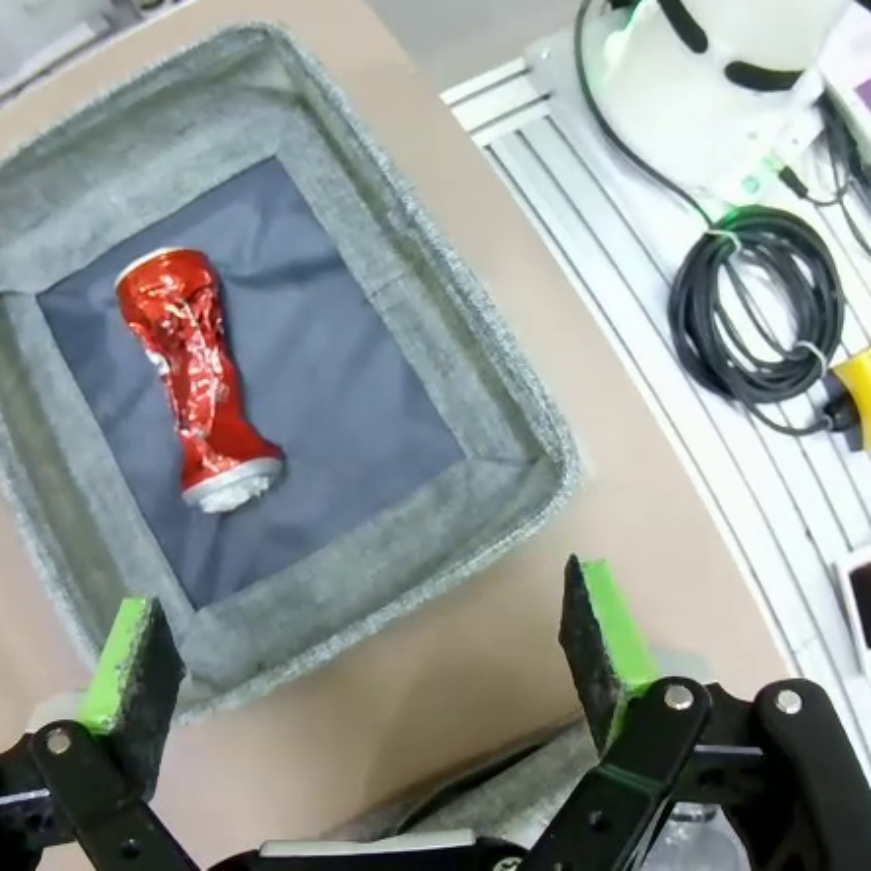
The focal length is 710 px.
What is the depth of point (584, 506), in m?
0.355
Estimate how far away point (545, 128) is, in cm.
53.8
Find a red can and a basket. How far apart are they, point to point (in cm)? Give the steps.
Red can: pixel (199, 380), depth ≈ 33.4 cm
Basket: pixel (423, 303), depth ≈ 36.9 cm
Difference in the image plane ≈ 11.8 cm
Depth difference = 36.9 - 33.4 = 3.5 cm
Total distance = sqrt(difference in the image plane^2 + depth difference^2) = sqrt(11.8^2 + 3.5^2) = 12.3 cm
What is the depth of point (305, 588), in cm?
34.8
